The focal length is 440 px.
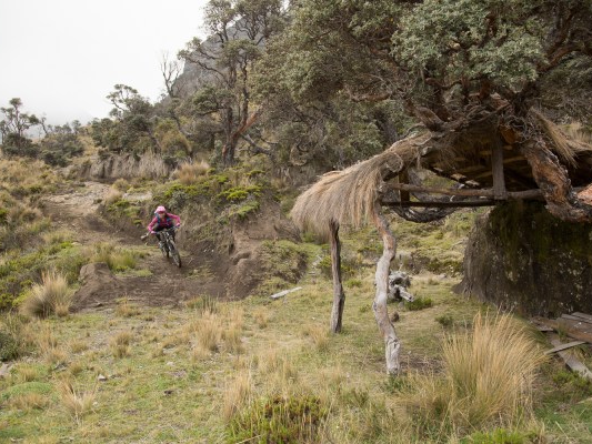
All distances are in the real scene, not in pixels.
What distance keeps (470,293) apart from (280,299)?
176 inches

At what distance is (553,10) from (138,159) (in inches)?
1053

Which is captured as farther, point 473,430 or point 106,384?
point 106,384

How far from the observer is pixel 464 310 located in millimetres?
8899

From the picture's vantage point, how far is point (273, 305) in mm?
10450

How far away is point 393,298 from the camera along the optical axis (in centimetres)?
1018

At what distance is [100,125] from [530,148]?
37104 millimetres

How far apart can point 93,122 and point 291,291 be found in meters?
34.9

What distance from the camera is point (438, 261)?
13.6 meters

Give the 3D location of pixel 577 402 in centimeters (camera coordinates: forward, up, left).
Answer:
(430, -178, -278)

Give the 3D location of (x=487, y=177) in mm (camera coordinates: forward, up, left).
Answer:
(8801, 908, -3859)

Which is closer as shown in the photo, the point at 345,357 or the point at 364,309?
the point at 345,357

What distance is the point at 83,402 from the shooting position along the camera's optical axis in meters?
5.04

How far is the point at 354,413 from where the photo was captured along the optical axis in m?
4.37

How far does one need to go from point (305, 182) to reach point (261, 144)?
25.6ft

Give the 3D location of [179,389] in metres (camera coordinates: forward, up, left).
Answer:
(5.65, -2.15, 1.50)

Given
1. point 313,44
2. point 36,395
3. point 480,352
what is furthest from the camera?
point 313,44

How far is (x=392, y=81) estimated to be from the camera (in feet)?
20.1

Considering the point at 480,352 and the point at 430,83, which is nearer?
the point at 480,352

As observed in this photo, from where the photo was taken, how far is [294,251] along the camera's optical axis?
13.8 meters

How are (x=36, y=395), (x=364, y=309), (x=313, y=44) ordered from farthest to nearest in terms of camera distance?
1. (x=364, y=309)
2. (x=313, y=44)
3. (x=36, y=395)

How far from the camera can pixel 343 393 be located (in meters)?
4.84

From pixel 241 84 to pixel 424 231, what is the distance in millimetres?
12148
